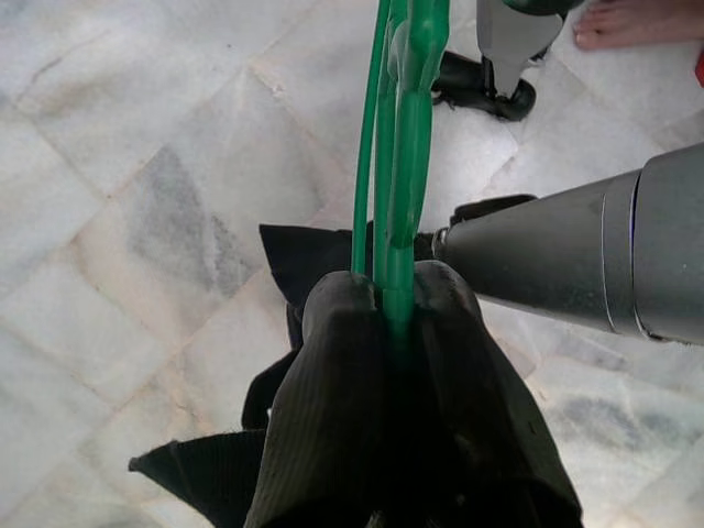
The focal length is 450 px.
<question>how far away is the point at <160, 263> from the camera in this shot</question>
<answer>Approx. 0.710 metres</answer>
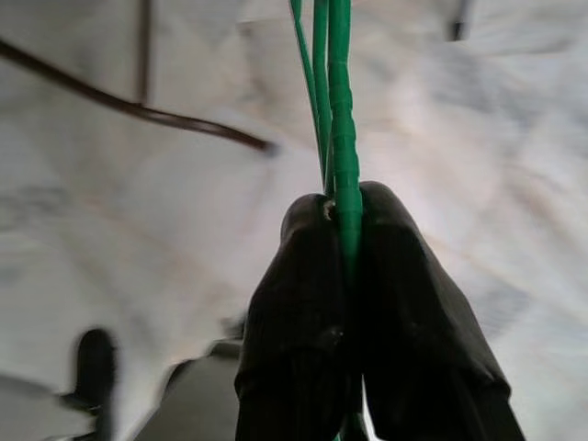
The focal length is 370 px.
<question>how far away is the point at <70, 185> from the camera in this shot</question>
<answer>Approx. 0.722 metres</answer>
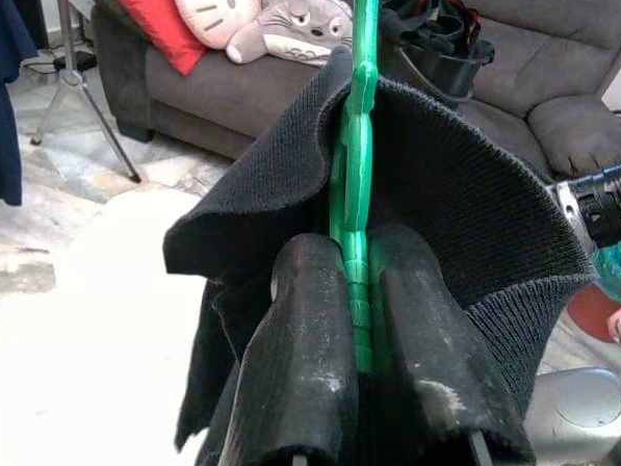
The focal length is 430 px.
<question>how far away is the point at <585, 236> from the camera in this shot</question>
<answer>Approx. 0.290 metres</answer>
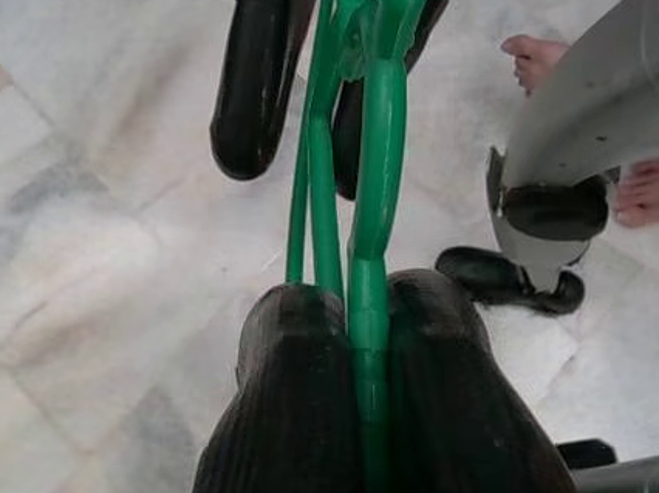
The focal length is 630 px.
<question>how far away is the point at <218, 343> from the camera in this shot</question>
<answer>Approx. 0.817 metres</answer>
